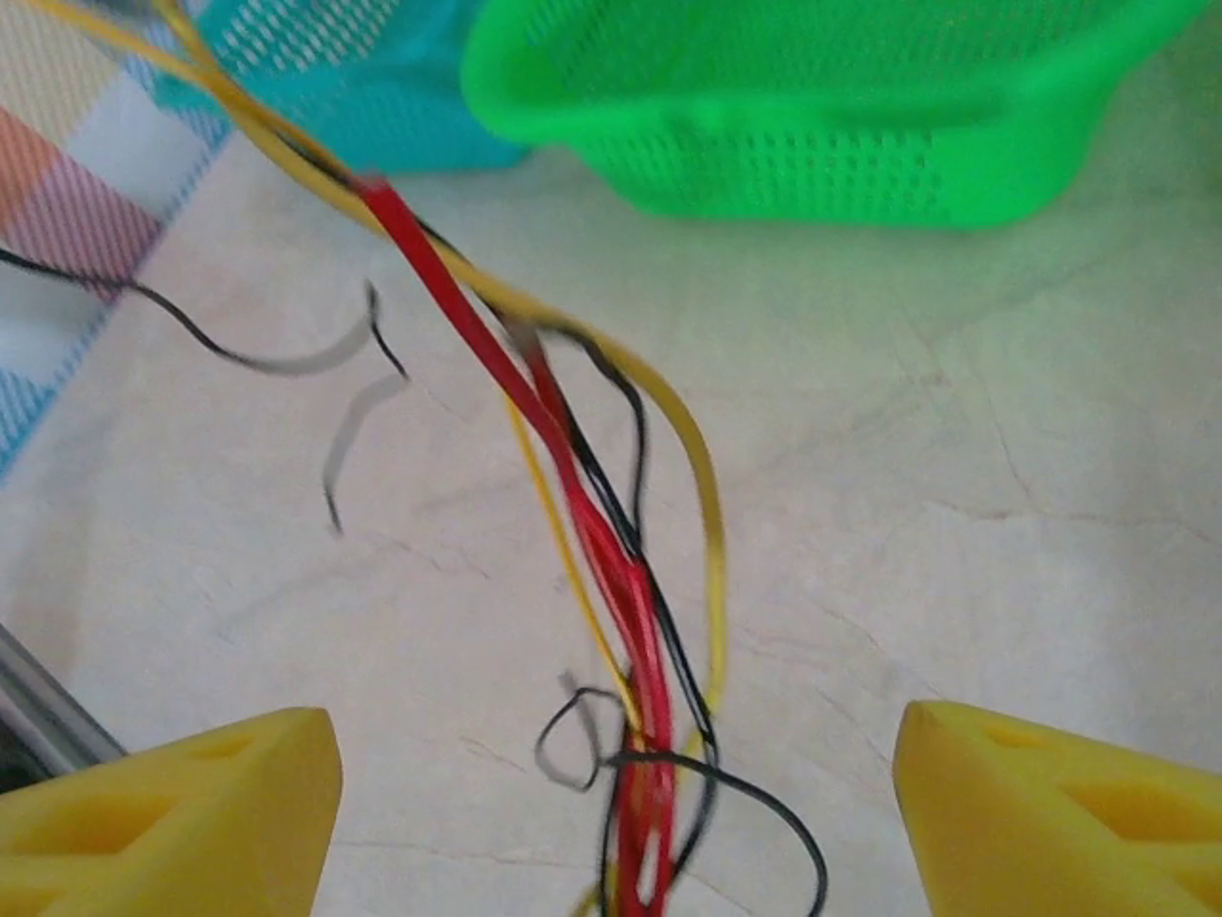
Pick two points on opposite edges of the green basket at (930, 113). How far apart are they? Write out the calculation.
Physical span ≈ 21.4 cm
Opposite edges: (476, 113), (1100, 113)
Span in the image = 1100 − 476 = 624 px
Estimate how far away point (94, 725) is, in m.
0.399
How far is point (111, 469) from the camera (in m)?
0.500
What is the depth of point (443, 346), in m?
0.395
